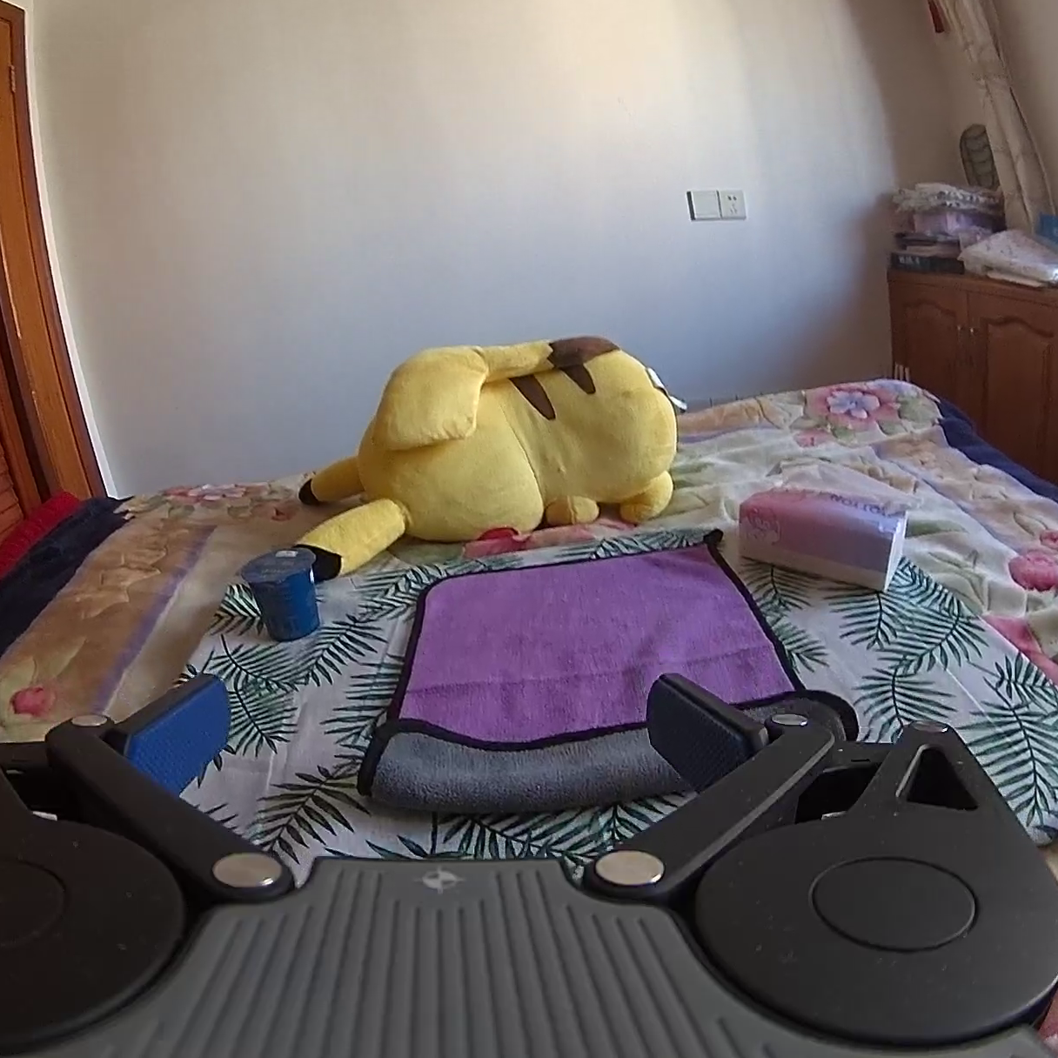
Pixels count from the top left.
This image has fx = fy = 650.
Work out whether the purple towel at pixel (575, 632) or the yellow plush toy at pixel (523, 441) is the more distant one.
yellow plush toy
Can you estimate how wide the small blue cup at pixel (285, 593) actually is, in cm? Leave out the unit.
6
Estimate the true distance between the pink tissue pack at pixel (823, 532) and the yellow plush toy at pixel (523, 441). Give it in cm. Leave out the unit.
36
